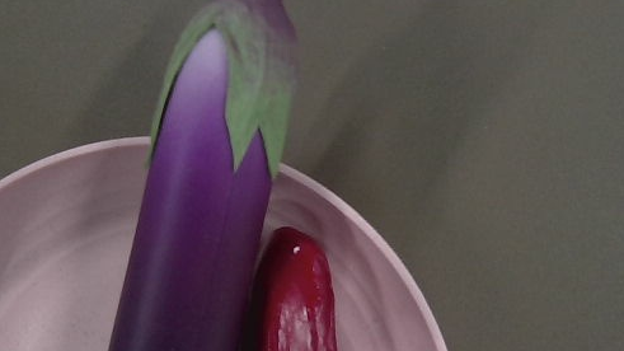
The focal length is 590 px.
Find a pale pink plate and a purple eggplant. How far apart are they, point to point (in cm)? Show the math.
Pale pink plate: at (8, 294), depth ≈ 21.4 cm
Purple eggplant: at (223, 110), depth ≈ 16.1 cm
Gap in the image plane ≈ 10.4 cm
Depth gap = 21.4 - 16.1 = 5.3 cm
Distance = √(gap in the image plane² + depth gap²) = √(10.4² + 5.3²) = 11.7 cm
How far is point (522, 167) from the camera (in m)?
0.218
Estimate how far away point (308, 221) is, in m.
0.200
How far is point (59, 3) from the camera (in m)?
0.237
